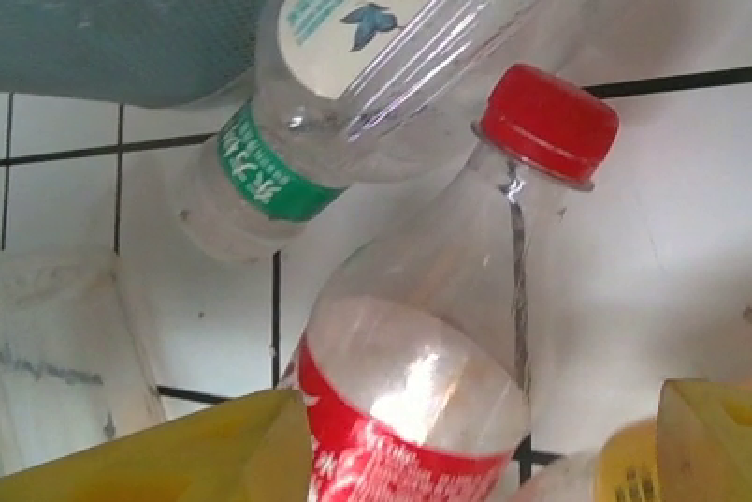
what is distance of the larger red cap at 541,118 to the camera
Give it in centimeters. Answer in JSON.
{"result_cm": 16.1}

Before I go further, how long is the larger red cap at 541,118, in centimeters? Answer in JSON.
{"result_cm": 2.9}

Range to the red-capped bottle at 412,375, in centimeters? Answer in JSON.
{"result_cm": 16.3}

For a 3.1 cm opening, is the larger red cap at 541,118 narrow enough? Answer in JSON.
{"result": true}

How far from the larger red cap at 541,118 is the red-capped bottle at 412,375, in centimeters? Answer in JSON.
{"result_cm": 6.3}

